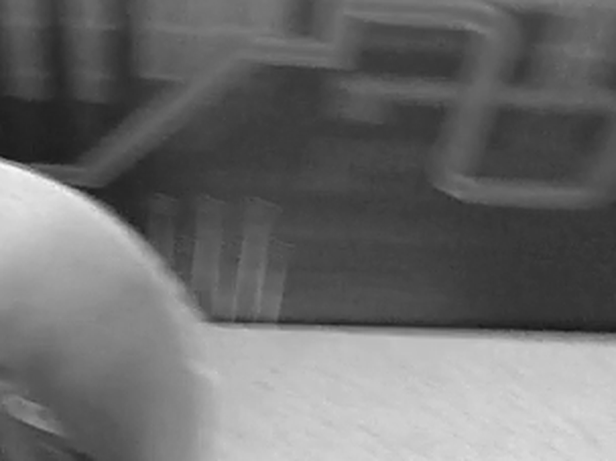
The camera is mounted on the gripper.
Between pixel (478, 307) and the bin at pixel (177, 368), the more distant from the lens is pixel (478, 307).
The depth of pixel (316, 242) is 0.634 m.
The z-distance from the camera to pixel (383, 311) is 0.693 m.
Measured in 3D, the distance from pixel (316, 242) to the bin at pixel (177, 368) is 0.361 m.
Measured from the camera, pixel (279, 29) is 0.514 m away.
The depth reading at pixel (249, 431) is 0.597 m.
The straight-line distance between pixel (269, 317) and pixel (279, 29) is 0.265 m.
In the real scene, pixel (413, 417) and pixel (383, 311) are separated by 0.101 m, point to point.
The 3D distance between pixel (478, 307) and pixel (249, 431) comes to 0.233 m.
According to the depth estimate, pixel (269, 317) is 0.686 m from the camera.
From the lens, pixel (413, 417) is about 0.633 m away.
